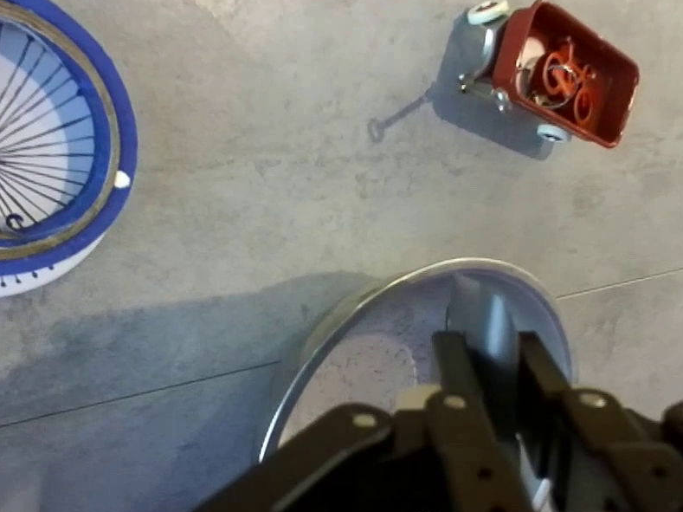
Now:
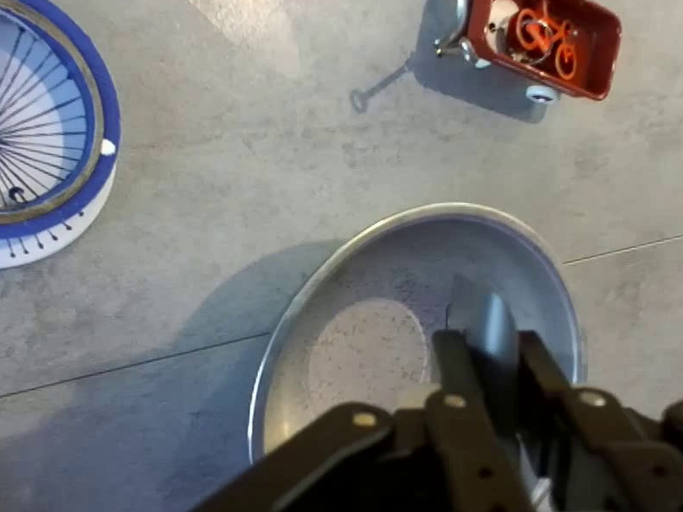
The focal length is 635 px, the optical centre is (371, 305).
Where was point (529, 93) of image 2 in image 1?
[540, 131]
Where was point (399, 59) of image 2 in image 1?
[420, 88]
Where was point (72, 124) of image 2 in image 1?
[79, 145]
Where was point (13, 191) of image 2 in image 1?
[10, 217]
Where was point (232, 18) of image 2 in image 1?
[256, 36]
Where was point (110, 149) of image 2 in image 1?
[124, 182]
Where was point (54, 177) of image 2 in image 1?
[56, 201]
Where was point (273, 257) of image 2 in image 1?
[275, 288]
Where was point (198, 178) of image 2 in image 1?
[206, 204]
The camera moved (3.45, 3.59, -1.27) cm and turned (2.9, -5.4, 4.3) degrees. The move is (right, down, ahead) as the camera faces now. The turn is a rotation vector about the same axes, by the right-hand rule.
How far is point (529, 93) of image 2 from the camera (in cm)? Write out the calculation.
Match in image 1: (540, 131)
Lens distortion: small
Corrected for the turn = (540, 131) rotated by (-2.9, 5.4, -4.3) degrees = (590, 146)
Disparity in x = 590 - 529 = 61 px
Pixels from centre = 590 - 371 = 219 px
Depth = (focal length * move right - pixels from centre * move ahead) / disparity = (635 * 3.45 - 219 * (-1.27)) / 61 = (2190.75 - (-278.13)) / 61 = 2468.88 / 61 = 40.5 cm
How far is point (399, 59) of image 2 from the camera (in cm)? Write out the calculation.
Match in image 1: (420, 88)
Lens distortion: small
Corrected for the turn = (420, 88) rotated by (-2.9, 5.4, -4.3) degrees = (464, 116)
Disparity in x = 464 - 399 = 65 px
Pixels from centre = 464 - 371 = 93 px
Depth = (focal length * move right - pixels from centre * move ahead) / disparity = (635 * 3.45 - 93 * (-1.27)) / 65 = (2190.75 - (-118.11)) / 65 = 2308.86 / 65 = 35.5 cm
